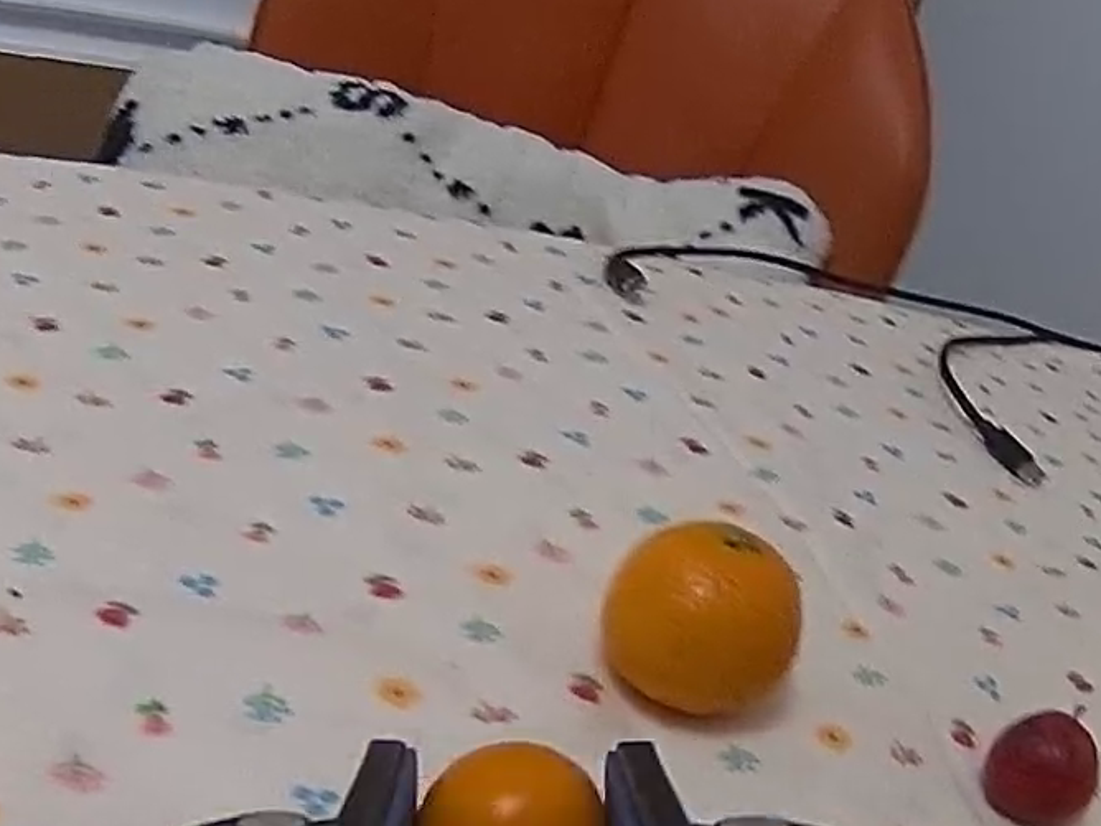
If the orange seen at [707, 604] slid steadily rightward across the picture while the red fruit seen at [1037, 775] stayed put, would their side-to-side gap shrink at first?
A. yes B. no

A.

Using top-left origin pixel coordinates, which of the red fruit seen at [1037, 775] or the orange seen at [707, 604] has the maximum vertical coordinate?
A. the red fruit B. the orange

A.

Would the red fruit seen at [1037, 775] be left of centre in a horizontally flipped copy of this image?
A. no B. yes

B.

